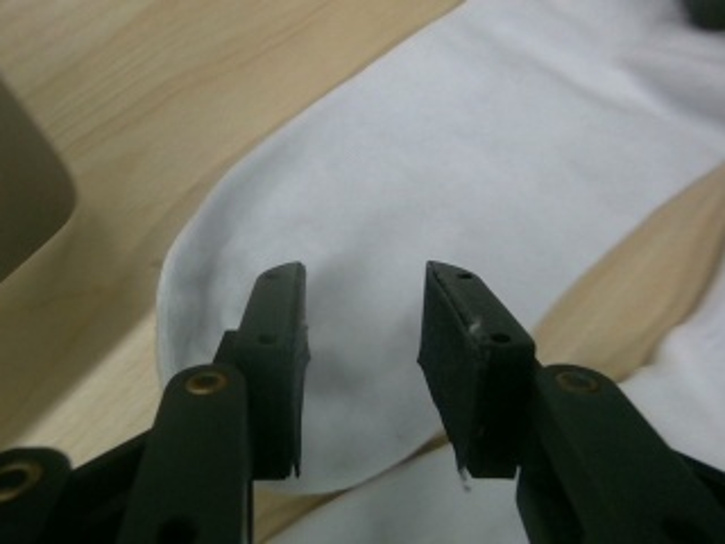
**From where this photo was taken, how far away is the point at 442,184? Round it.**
5 inches from the camera.

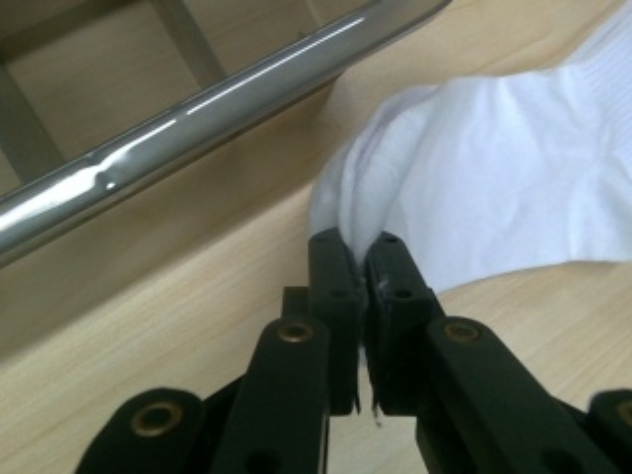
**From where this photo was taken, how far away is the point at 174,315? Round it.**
6 inches from the camera.

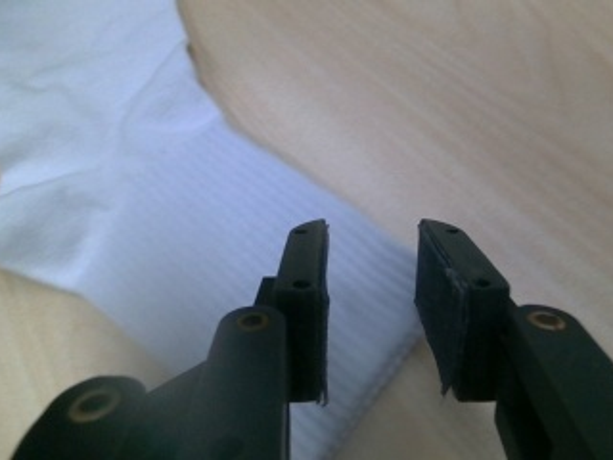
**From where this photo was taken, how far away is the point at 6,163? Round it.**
6 inches from the camera.

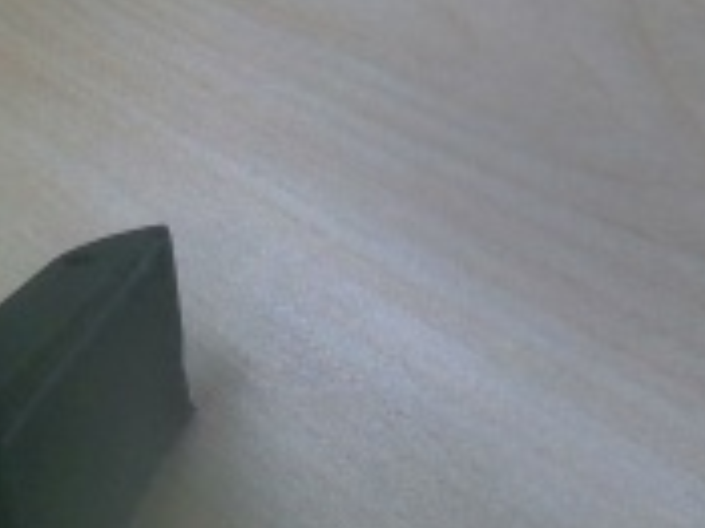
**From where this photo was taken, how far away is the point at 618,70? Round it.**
5 inches from the camera.

